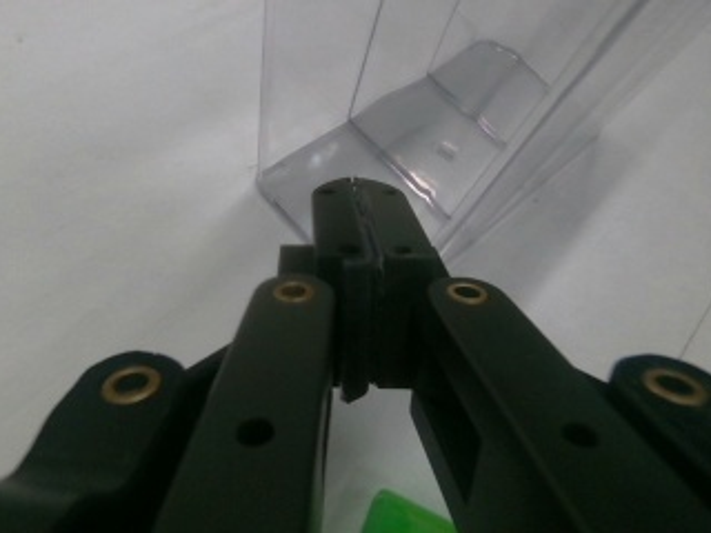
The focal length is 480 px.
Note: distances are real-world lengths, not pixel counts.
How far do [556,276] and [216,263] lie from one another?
10.5 centimetres

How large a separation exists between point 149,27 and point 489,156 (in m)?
0.132

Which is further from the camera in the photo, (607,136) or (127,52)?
(607,136)

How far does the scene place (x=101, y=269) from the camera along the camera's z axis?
0.413ft

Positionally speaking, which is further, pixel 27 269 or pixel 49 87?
pixel 49 87

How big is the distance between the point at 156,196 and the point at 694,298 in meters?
0.173

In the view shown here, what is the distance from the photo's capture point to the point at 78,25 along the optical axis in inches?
6.46

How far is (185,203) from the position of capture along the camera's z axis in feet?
0.461

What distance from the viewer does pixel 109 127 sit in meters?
0.147

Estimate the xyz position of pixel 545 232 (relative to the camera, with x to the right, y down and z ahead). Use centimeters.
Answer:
(6.2, -1.1, 16.4)

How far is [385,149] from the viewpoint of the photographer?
0.549ft

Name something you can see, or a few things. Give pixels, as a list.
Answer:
- clear plastic box (427, 109)

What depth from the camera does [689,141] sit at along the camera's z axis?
0.200 m

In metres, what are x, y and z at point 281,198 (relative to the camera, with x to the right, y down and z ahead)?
(-0.023, -0.021, 0.148)

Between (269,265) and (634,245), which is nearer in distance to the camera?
(269,265)

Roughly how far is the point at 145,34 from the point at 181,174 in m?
0.065

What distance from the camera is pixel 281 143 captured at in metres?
0.157

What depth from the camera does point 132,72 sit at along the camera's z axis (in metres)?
0.159
